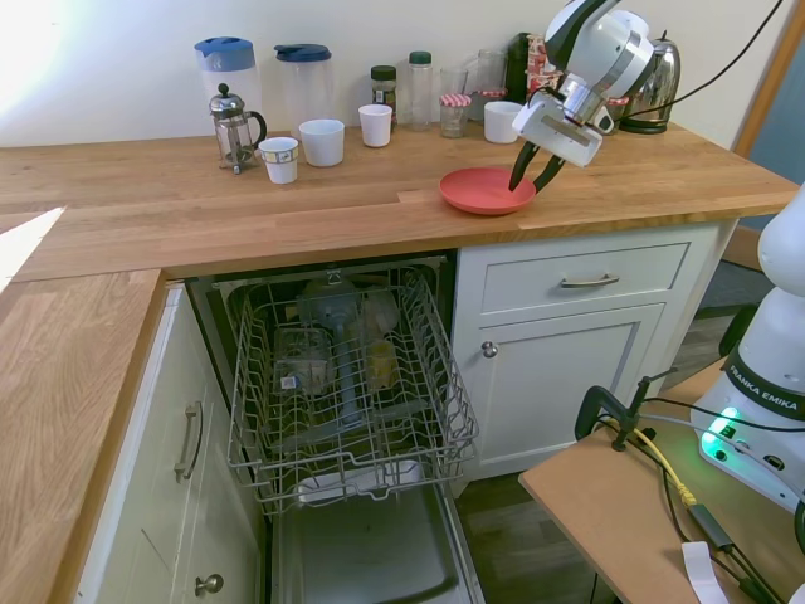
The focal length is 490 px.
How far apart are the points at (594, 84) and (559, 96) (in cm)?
8.6
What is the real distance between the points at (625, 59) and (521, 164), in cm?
25.0
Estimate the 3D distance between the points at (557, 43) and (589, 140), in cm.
24.4
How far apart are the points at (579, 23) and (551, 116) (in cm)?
18.1
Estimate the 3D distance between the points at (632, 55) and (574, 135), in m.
0.193
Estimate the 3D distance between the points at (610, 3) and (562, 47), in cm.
9.1
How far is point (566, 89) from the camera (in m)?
0.895
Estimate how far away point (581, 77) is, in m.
0.812
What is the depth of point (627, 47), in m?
0.762
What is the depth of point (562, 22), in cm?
76.2
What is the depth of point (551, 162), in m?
0.992
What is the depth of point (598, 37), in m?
0.758
